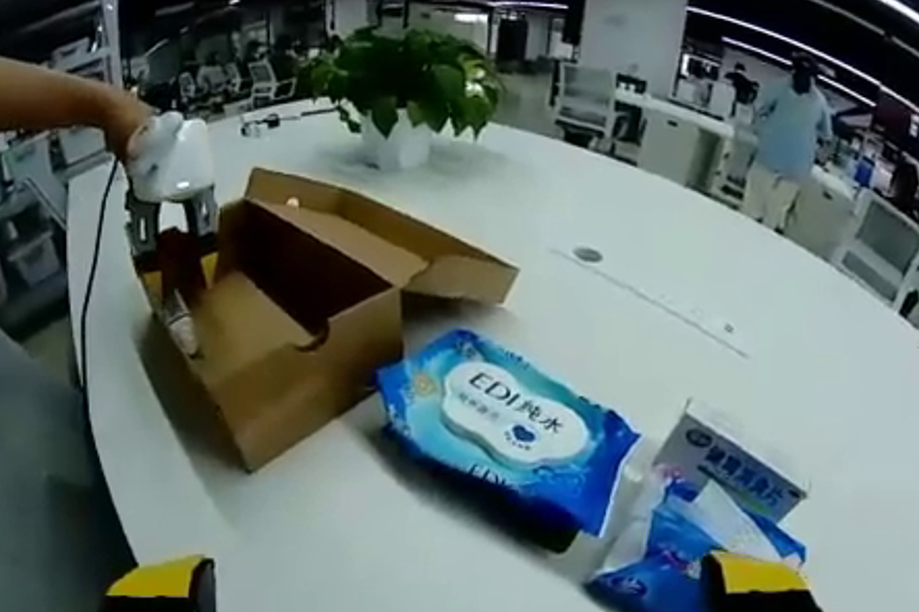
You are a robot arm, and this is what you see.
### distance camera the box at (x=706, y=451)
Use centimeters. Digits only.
27

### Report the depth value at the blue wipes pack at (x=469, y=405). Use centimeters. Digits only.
30

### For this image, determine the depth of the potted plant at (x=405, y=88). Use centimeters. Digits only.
64

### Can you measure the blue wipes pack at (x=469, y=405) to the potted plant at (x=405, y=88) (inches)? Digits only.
24

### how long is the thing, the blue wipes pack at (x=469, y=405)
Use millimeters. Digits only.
173

